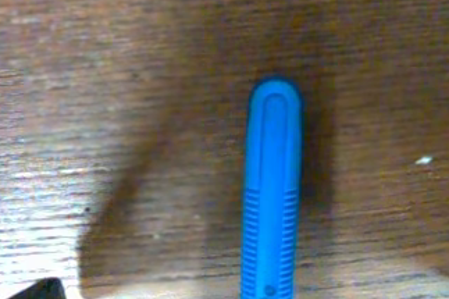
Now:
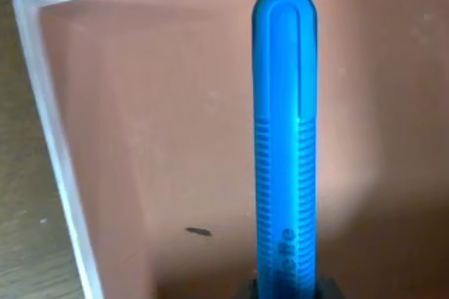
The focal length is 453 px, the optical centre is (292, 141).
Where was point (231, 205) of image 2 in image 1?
out of view
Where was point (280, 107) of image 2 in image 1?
moved
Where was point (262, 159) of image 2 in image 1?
moved
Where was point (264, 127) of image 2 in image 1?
moved
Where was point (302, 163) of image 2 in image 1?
moved
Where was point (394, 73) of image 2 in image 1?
out of view
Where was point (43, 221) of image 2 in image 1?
[424, 161]
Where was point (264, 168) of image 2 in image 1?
moved
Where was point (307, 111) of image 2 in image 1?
moved
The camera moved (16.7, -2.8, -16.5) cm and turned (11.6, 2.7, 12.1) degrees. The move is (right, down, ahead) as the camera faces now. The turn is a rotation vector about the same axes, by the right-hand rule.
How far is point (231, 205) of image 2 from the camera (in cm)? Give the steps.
Same point in image 1: out of view, so can't triangulate
Depth ~ 26.4 cm
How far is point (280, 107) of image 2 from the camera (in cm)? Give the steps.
Same point in image 1: it moved, so can't triangulate
Depth ~ 7.4 cm
